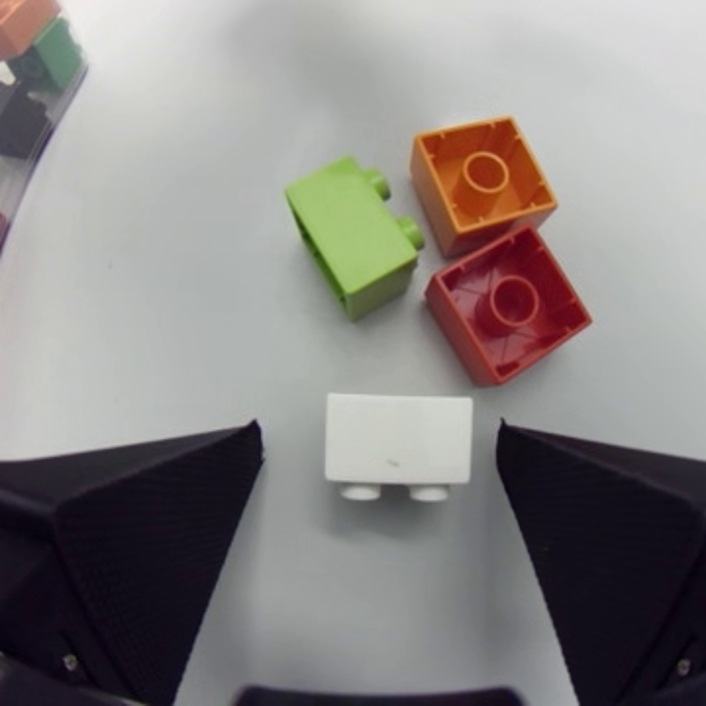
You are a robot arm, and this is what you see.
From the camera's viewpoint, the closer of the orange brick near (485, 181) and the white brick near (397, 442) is the white brick.
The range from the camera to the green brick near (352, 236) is 100 mm.
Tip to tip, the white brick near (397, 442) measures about 31 mm.
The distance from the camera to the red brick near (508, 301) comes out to 115 mm.
